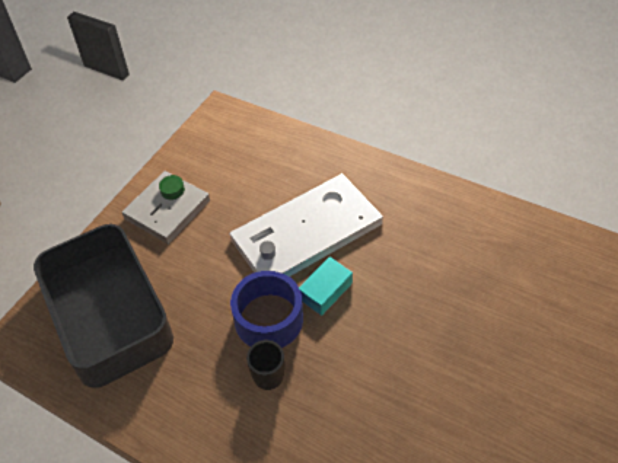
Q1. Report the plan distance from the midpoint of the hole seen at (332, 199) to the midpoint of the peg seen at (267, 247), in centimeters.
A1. ~14 cm

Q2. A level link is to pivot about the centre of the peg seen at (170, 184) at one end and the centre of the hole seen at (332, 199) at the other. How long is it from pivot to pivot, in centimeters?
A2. ~25 cm

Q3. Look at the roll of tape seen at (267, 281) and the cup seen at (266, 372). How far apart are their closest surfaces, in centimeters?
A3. ~1 cm

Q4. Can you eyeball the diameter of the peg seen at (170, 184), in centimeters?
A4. ~4 cm

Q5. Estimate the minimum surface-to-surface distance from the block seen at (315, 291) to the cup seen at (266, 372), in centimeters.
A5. ~9 cm

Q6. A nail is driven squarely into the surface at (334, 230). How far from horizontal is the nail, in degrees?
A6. ~90°

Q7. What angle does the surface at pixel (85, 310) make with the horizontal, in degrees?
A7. ~0°

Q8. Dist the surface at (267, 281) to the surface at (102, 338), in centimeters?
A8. ~23 cm

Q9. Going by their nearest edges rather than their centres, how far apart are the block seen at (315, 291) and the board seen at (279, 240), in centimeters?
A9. ~2 cm

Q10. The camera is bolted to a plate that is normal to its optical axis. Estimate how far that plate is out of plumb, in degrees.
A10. ~53°

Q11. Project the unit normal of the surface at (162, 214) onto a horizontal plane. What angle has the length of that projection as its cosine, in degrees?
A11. ~87°

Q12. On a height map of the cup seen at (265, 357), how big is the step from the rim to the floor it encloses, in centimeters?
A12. ~5 cm

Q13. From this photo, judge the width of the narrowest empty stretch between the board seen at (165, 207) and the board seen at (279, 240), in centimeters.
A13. ~7 cm

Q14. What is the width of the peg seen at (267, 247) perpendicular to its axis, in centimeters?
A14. ~2 cm

